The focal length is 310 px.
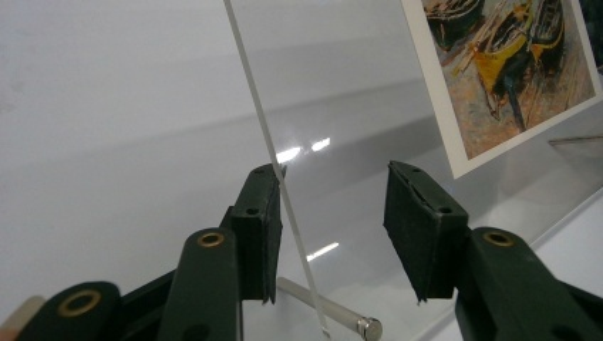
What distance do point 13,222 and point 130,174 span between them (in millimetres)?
57

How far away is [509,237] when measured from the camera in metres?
0.070

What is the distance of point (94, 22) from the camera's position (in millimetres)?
275

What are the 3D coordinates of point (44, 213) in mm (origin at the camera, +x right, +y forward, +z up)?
(-133, 159, -22)

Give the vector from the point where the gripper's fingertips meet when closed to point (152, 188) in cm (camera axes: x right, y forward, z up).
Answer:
(-9.7, 6.8, -0.3)

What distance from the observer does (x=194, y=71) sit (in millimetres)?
260

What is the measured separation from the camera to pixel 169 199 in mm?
179

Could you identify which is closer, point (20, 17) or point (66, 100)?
point (66, 100)

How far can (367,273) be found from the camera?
17.6 centimetres

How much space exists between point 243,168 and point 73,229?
0.098 metres

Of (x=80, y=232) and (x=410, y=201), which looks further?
(x=80, y=232)

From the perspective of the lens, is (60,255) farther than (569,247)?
No

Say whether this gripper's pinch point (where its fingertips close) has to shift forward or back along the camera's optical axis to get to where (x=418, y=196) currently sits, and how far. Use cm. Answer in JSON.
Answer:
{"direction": "back", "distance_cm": 3.1}

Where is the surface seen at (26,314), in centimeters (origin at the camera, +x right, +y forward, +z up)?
(-10.8, 12.1, -5.7)

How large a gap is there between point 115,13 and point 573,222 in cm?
43.9

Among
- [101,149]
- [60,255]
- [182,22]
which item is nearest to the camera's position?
[60,255]

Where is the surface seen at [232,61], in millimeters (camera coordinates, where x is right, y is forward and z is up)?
(-63, 282, 100)

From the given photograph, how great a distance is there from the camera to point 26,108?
0.652 feet

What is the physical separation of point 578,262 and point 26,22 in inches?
18.29

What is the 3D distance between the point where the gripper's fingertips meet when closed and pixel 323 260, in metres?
0.076

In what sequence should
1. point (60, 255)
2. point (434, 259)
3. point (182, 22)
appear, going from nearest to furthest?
point (434, 259), point (60, 255), point (182, 22)

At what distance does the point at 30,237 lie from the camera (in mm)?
150

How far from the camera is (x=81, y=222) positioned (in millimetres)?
160

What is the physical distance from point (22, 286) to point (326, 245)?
0.146m

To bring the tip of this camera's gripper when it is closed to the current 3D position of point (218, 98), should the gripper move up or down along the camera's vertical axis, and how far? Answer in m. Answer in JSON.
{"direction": "up", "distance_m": 0.065}

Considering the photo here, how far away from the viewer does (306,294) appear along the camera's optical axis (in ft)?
0.515

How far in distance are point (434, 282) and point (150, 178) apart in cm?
16.8
